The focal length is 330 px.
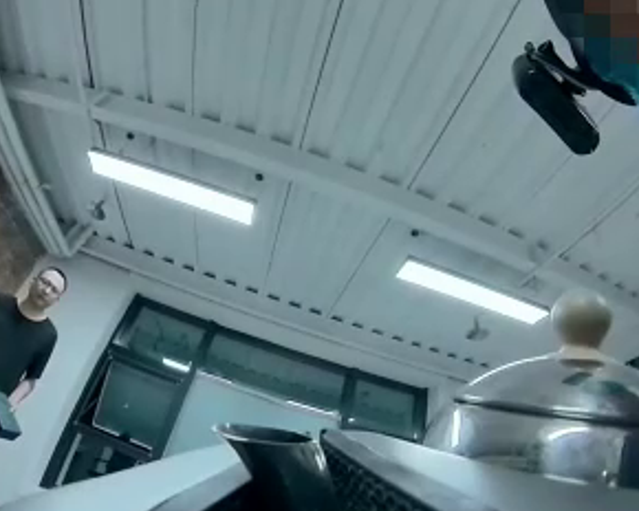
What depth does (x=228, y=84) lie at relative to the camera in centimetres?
178.4

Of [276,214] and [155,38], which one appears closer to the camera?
[155,38]

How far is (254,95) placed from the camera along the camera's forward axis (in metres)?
1.815

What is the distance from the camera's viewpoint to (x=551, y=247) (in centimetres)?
216.2

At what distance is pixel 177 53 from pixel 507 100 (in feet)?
5.988

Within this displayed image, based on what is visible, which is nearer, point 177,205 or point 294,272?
point 177,205

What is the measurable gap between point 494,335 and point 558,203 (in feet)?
5.890

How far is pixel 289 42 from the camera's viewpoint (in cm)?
154.9

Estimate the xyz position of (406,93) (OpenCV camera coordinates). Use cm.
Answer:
(45.8, -85.3, 163.6)

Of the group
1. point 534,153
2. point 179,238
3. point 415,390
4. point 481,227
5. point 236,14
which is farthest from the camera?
point 415,390

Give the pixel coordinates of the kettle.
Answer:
[580,423]

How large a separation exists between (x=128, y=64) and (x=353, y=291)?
254.6cm

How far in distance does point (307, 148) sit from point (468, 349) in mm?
2875

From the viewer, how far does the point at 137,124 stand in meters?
1.861

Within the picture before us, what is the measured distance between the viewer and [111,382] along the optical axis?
2904mm

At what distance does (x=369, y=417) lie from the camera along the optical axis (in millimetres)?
3480

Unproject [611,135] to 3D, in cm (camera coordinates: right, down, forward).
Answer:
(161.8, -67.8, 146.2)

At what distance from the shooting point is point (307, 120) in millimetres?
1872
